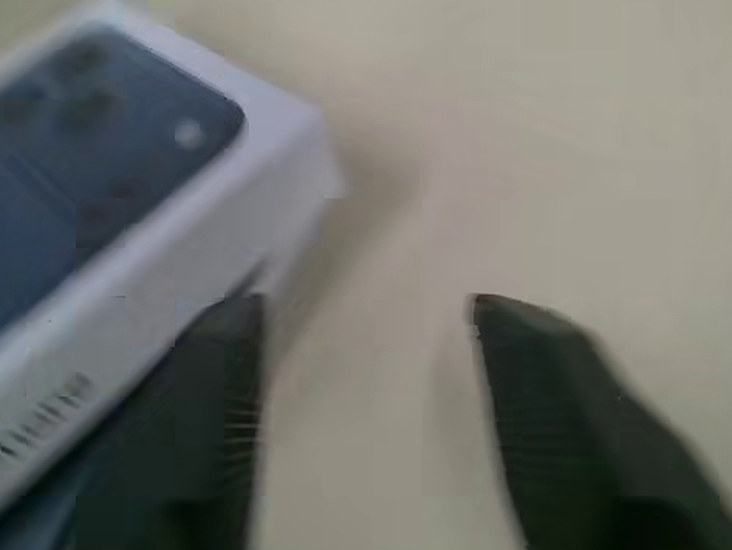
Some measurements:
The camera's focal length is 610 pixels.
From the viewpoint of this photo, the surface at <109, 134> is 0.12m away.
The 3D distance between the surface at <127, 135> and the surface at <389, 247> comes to 0.06m.
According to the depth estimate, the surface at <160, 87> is 0.12m from the camera.
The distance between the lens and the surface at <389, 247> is 0.14m.
